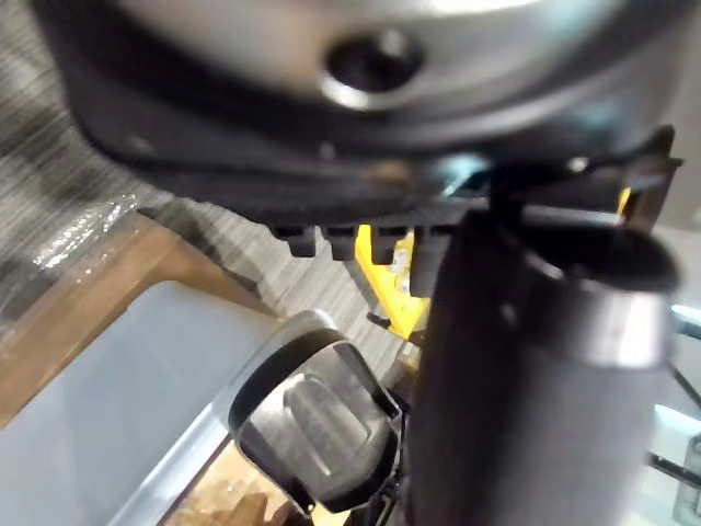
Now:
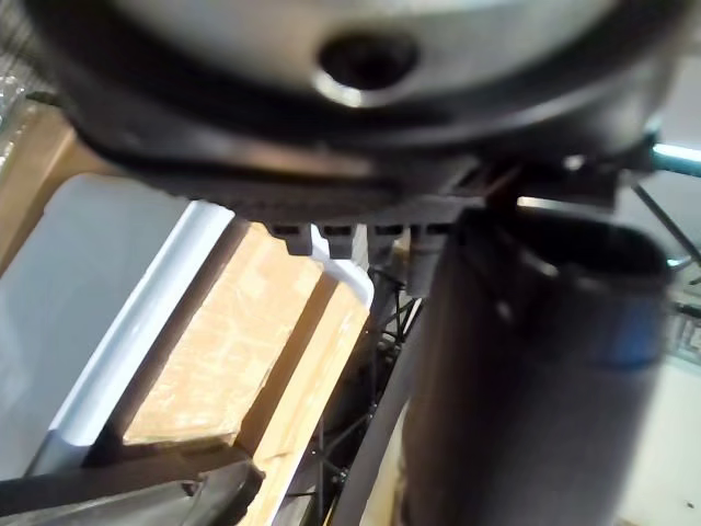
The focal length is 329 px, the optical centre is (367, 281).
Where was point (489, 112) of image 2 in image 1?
moved
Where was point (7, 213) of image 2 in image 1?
[92, 304]
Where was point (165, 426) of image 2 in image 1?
out of view
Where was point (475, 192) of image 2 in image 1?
on the gripper
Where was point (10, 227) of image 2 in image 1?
[92, 317]
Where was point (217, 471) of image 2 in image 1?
out of view
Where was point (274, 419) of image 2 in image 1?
out of view
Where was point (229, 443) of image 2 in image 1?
out of view
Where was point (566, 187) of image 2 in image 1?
on the gripper
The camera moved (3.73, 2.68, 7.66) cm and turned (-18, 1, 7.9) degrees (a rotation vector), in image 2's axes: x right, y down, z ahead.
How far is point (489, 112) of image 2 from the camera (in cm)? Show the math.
Match in image 1: it moved, so can't triangulate
Estimated depth ≈ 4.6 cm
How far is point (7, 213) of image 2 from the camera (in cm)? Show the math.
Match in image 1: (92, 304)
Lens distortion: too large to triangulate
Estimated depth ≈ 43.2 cm
